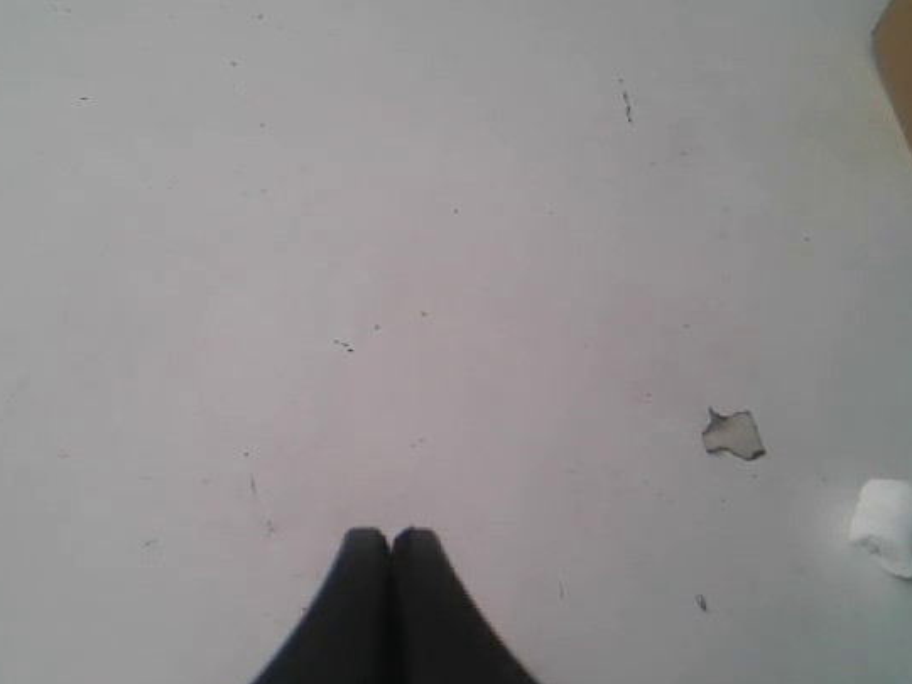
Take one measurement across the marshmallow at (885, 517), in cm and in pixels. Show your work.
Real size ~ 2.8 cm
Endpoints: (885, 480), (885, 570)
Apparent size = 570 - 480 = 90 px
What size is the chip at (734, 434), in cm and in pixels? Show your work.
Real size ~ 2.1 cm
Endpoints: (701, 433), (760, 436)
Apparent size = sqrt((760 - 701)**2 + (436 - 433)**2) = 59 px
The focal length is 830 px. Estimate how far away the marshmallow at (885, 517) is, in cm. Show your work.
Distance = focal length * real size / apparent size = 830 * 2.8 / 90 = 25.8 cm
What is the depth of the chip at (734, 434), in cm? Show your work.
Distance = focal length * real size / apparent size = 830 * 2.1 / 59 = 29.5 cm
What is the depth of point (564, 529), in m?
0.265
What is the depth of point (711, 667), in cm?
23.9
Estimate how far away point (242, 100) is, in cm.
41.9
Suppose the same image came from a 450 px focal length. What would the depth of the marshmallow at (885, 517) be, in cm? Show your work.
Distance = focal length * real size / apparent size = 450 * 2.8 / 90 = 14.0 cm
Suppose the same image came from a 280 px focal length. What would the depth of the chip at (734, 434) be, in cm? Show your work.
Distance = focal length * real size / apparent size = 280 * 2.1 / 59 = 10.0 cm
